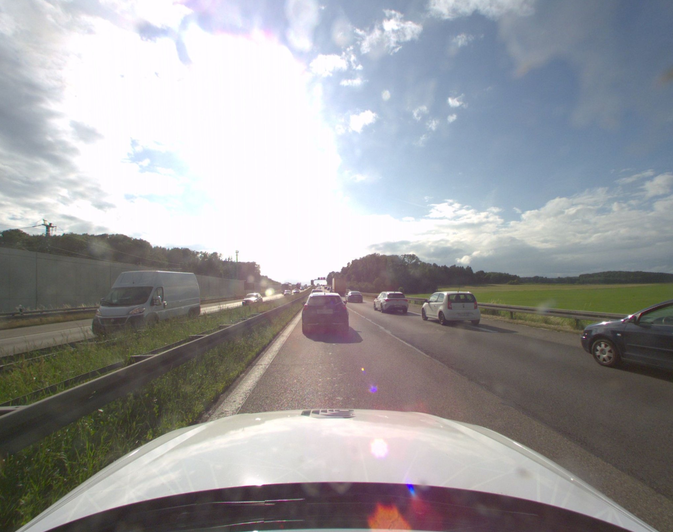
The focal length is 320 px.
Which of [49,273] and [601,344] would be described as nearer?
[601,344]

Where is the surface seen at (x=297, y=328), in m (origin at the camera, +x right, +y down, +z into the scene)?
(-1.64, 2.55, 12.96)

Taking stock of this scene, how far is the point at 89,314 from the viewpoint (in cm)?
2604

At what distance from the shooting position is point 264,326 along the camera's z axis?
11.4 metres

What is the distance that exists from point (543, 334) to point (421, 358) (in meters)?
6.16

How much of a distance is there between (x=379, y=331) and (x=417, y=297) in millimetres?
19582

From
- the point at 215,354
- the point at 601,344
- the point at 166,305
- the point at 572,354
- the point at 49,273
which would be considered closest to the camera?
the point at 215,354

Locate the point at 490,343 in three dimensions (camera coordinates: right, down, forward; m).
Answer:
(4.36, 2.17, 9.21)

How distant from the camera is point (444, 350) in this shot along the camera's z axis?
26.3ft

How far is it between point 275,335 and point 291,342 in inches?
71.8

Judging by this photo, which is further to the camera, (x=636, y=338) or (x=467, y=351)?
(x=467, y=351)

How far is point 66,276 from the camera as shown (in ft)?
101

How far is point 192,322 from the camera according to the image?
9.26 meters

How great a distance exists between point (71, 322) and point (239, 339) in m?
22.0

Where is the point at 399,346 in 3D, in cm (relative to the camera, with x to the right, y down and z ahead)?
(169, 216, 874)

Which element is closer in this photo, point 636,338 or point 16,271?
point 636,338

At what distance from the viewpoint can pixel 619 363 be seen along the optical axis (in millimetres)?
6194

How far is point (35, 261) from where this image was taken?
27275 millimetres

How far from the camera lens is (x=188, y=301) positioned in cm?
1595

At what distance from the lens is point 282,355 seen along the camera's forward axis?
761 centimetres

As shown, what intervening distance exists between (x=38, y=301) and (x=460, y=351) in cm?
3539

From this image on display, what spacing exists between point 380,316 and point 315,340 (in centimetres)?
961

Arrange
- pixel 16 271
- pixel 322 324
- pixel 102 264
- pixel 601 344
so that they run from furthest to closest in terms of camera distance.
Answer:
pixel 102 264, pixel 16 271, pixel 322 324, pixel 601 344
